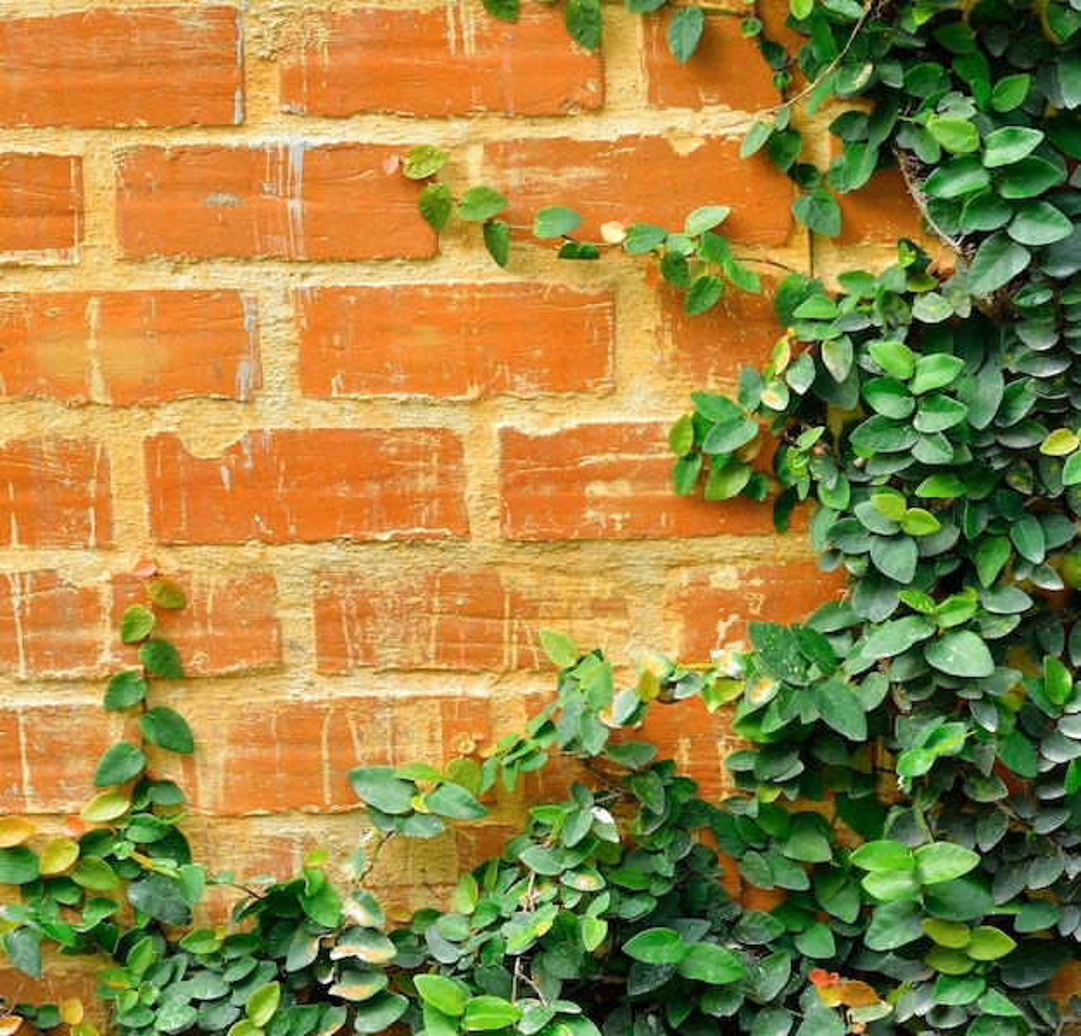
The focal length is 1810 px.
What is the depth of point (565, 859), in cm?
119.9
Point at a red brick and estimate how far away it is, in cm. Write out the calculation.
Position in the image: (309, 487)
Endpoints: (147, 491), (461, 480)
Span in pixels = sqrt((461 - 147)^2 + (491 - 480)^2) = 314 px
Physical span: about 21.2 cm
Depth = focal length * physical span / span in pixels = 1810 * 21.2 / 314 = 122.2 cm
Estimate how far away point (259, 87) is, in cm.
119.3
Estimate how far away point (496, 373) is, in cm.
121.5
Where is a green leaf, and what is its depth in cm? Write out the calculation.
Position in the image: (960, 655)
Endpoints: (924, 644), (993, 663)
Span in pixels = sqrt((993 - 924)^2 + (663 - 644)^2) = 72 px
Physical span: about 4.6 cm
Depth = focal length * physical span / span in pixels = 1810 * 4.6 / 72 = 115.6 cm
